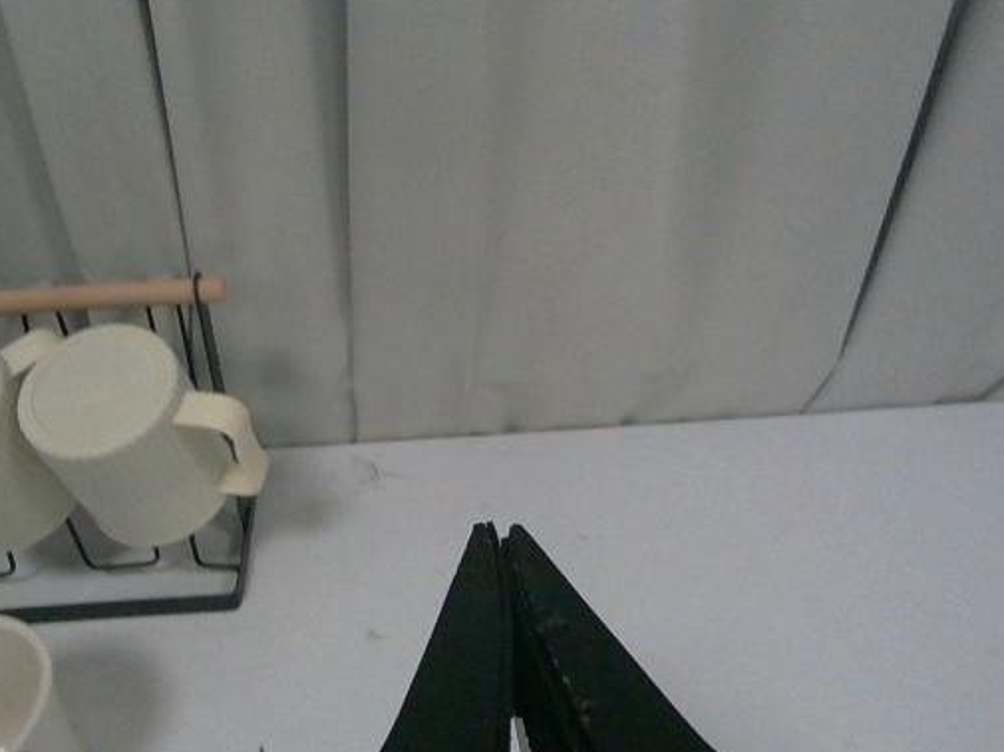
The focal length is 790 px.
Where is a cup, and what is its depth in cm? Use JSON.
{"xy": [112, 412], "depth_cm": 35.4}
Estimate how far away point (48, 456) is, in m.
0.35
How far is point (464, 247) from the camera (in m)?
0.47
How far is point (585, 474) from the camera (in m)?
0.55
